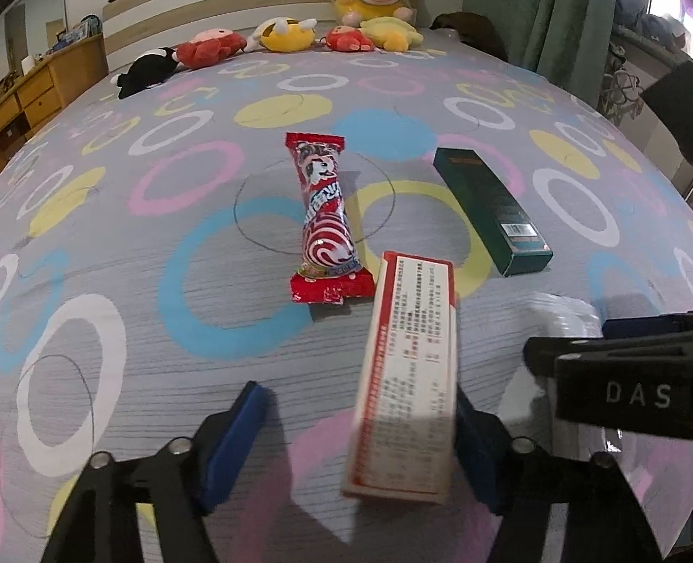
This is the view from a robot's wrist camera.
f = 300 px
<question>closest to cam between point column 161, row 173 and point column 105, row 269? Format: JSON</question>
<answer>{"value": "point column 105, row 269"}</answer>
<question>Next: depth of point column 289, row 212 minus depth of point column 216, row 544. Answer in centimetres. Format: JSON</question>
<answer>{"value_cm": 10.8}</answer>
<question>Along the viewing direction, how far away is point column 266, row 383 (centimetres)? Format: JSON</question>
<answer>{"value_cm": 11.5}</answer>
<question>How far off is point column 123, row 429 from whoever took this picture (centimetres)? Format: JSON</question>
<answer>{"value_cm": 9.5}</answer>
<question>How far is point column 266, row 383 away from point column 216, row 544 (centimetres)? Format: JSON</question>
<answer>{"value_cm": 7.1}</answer>
